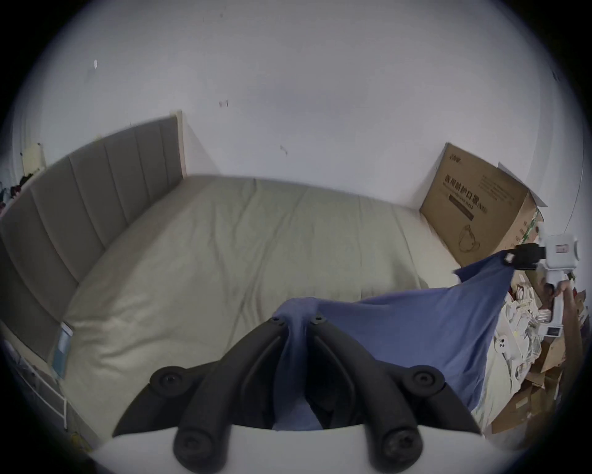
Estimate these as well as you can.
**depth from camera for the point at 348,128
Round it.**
73 centimetres

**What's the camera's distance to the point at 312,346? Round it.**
8 centimetres

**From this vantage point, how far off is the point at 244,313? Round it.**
34 centimetres

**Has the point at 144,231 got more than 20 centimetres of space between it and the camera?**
yep

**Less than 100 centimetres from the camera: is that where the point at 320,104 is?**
yep

